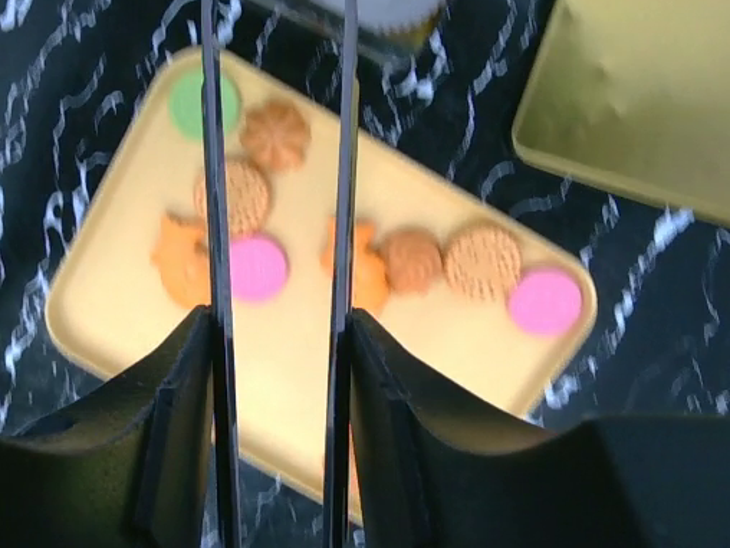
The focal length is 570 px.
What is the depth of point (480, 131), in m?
0.34
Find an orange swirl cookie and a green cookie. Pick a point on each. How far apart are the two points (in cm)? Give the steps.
Orange swirl cookie: pixel (480, 255), depth ≈ 34.4 cm
Green cookie: pixel (187, 89), depth ≈ 34.2 cm
Gap across the image ≈ 20.5 cm
Depth gap = 34.4 − 34.2 = 0.2 cm
Distance = √(gap across the image² + depth gap²) = √(20.5² + 0.2²) = 20.5 cm
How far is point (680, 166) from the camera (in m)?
0.34
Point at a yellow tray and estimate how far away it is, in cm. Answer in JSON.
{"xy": [111, 312], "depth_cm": 37.7}
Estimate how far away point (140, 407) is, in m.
0.08
